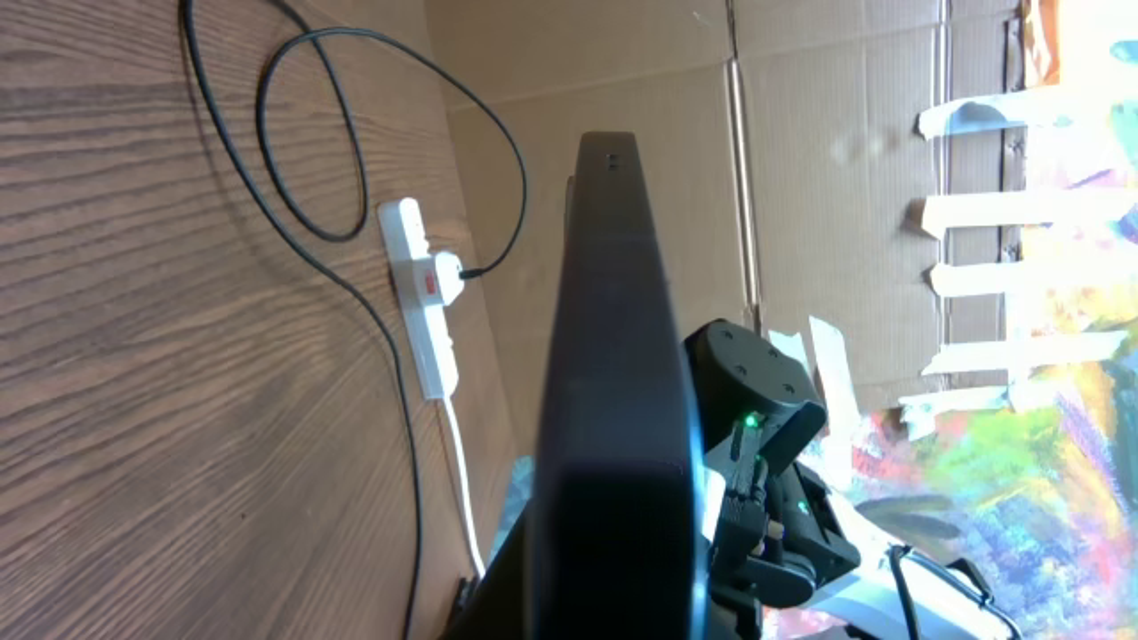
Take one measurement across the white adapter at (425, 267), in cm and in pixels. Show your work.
Physical size ≈ 20.6 cm
Endpoints: (408, 197), (456, 387)
Size in pixels = √((456 − 408)² + (387 − 197)²) = 196 px
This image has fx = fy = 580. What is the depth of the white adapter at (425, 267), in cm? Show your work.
Depth = focal length × physical size ÷ size in pixels = 580 × 20.6 ÷ 196 = 61.0 cm
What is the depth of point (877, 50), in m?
0.841
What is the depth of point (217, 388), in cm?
30.1
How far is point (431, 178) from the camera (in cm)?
76.0
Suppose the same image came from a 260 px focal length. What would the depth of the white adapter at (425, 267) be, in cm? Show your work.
Depth = focal length × physical size ÷ size in pixels = 260 × 20.6 ÷ 196 = 27.3 cm
